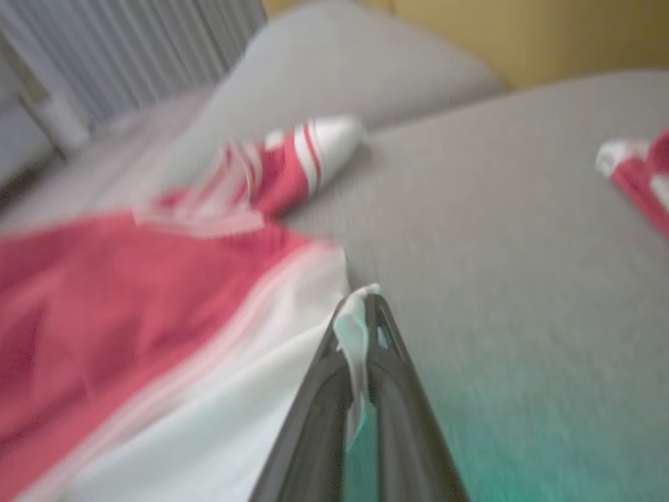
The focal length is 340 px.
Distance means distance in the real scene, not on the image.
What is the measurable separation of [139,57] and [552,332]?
3.852 m

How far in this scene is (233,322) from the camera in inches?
5.64

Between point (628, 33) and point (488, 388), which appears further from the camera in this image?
point (628, 33)

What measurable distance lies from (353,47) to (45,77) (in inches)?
132.02

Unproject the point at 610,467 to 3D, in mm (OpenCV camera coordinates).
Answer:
(80, 62, 87)

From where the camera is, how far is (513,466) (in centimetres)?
9.5

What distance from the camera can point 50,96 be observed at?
2790 mm

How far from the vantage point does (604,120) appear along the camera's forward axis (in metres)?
0.228

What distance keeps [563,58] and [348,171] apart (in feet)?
1.209

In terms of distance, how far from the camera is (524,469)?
0.093m

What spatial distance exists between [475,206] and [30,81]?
3.618 meters

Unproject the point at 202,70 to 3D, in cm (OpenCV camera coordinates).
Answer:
(-114.7, -156.9, 319.5)

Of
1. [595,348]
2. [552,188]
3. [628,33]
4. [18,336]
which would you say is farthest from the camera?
[628,33]

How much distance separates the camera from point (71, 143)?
9.021 ft

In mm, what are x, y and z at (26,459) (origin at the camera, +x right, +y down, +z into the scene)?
(-117, 79, 127)

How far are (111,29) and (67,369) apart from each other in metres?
3.799

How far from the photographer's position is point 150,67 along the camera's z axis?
3.176 metres

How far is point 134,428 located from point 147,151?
7.466 feet

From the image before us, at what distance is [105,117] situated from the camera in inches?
133.67

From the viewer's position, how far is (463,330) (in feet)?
0.434

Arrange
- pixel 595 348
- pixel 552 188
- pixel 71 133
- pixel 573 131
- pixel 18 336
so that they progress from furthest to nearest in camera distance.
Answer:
pixel 71 133
pixel 573 131
pixel 552 188
pixel 18 336
pixel 595 348

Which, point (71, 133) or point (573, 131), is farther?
point (71, 133)
